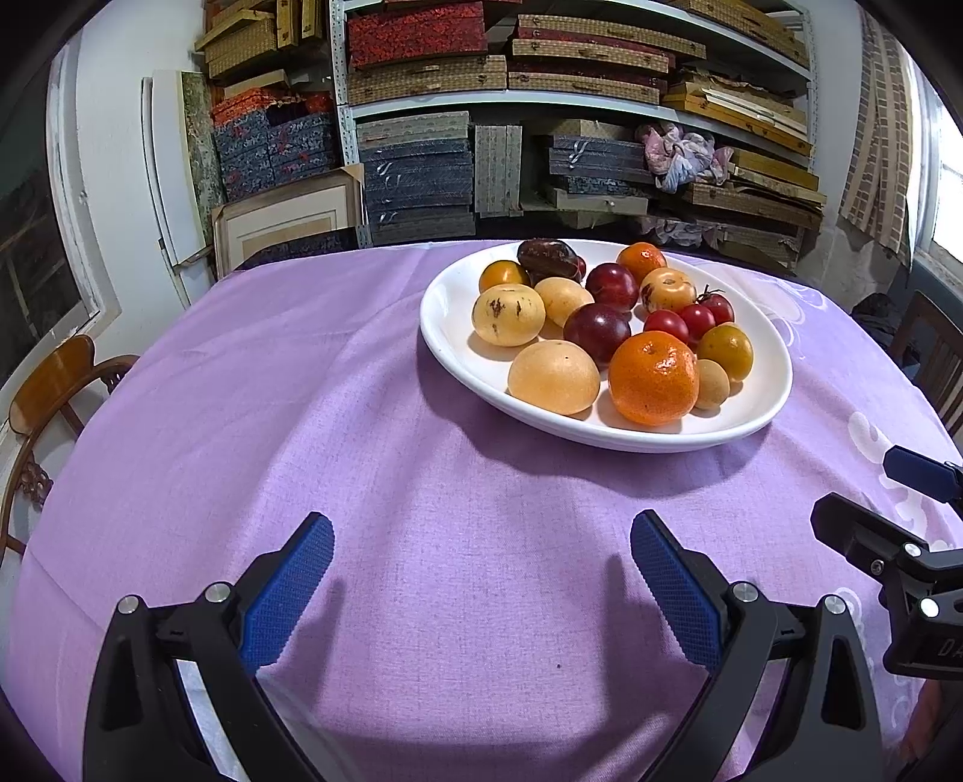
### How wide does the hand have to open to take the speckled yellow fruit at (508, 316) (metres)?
0.045 metres

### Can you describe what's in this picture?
A black gripper with two fingers reaches over a cloth-covered table holding a dish of assorted round fruit, with shelves of stacked boxes behind it and wooden chairs at the sides.

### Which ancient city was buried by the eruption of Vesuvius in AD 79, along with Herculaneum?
Pompeii

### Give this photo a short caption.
Plate of mixed fruit before a robot gripper

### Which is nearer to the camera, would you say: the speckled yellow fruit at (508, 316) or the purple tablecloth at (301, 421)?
The purple tablecloth is closer to the camera.

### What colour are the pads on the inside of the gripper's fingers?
Blue

